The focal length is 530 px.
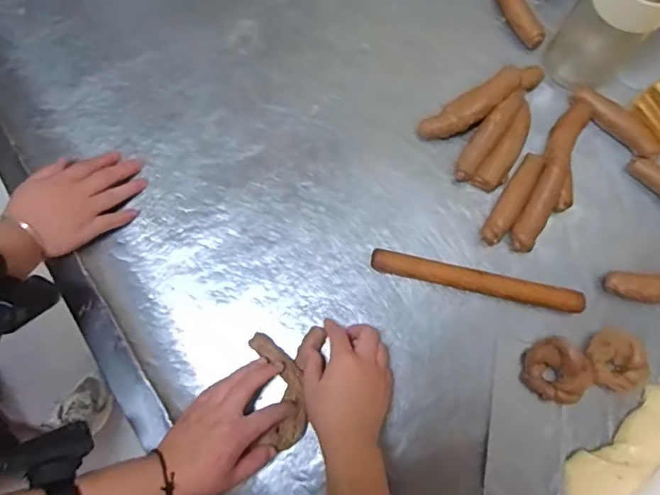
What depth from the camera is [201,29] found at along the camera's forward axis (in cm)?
68.6

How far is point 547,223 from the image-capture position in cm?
64.5

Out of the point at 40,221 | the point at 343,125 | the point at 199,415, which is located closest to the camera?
the point at 199,415

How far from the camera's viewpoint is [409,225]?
63.5cm

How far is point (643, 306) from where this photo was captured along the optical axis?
61.7cm

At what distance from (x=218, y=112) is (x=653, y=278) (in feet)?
1.79

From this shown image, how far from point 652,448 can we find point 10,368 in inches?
51.56

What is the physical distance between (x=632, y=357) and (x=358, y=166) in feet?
1.23

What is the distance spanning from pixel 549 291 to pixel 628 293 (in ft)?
0.30

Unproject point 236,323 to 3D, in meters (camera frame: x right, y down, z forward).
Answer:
(-0.108, 0.087, 0.613)

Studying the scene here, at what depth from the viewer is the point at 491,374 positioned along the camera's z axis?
1.969ft

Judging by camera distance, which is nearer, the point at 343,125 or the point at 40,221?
the point at 40,221

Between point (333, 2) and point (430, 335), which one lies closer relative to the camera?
point (430, 335)

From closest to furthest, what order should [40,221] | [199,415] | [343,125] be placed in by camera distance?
[199,415] < [40,221] < [343,125]

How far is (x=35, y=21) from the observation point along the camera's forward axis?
0.69 metres

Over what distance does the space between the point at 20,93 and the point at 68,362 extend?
850mm

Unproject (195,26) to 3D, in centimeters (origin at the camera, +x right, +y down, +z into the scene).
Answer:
(-17.3, -28.5, 68.6)

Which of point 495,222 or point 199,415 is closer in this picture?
point 199,415

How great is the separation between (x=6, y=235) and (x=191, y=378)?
25.1 cm

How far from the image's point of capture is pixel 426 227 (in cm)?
63.6

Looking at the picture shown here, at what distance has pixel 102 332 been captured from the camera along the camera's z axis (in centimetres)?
58.4

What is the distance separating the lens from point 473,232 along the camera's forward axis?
2.079 feet

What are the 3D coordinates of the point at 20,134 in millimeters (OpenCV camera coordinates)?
(-383, -140, 658)
